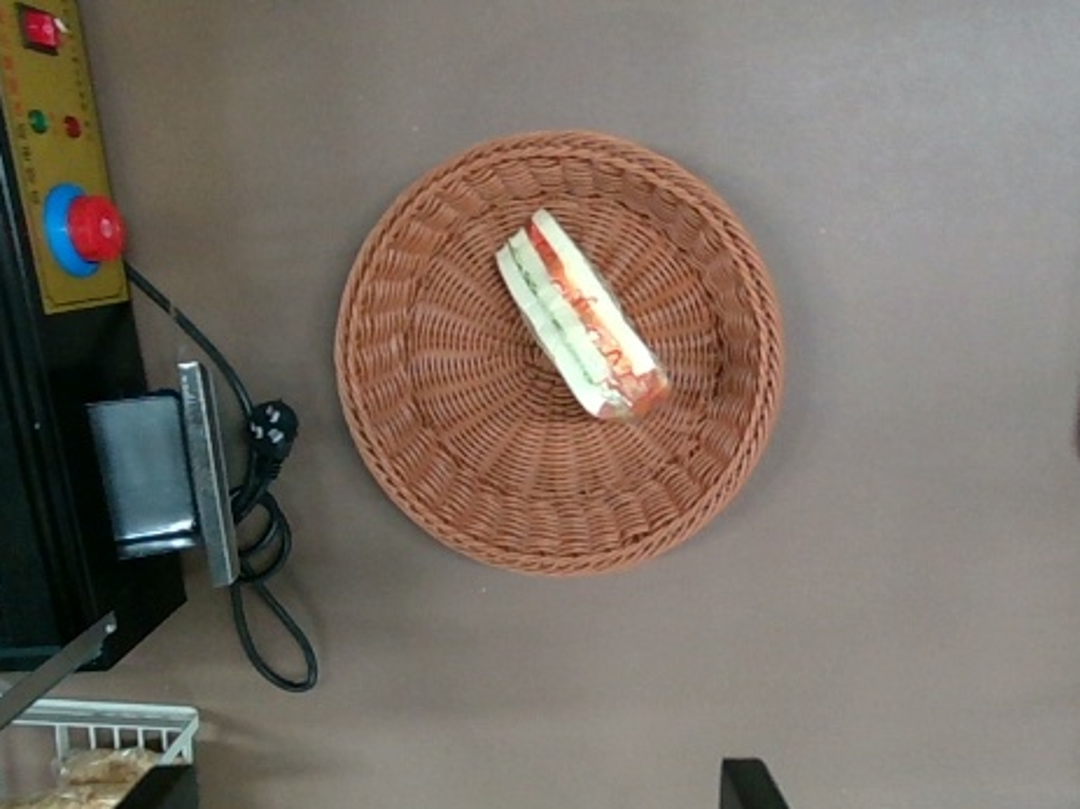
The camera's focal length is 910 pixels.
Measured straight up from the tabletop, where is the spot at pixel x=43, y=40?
Approximately 82 mm
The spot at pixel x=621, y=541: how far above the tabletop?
Approximately 46 mm
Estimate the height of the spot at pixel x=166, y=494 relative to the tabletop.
Approximately 80 mm
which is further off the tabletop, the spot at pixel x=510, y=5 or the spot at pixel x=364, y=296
The spot at pixel x=364, y=296
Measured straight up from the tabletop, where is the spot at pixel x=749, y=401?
Approximately 44 mm
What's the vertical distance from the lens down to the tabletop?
Approximately 638 mm
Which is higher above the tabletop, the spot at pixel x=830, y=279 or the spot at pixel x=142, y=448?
The spot at pixel x=142, y=448
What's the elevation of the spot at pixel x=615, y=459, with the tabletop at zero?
Approximately 15 mm
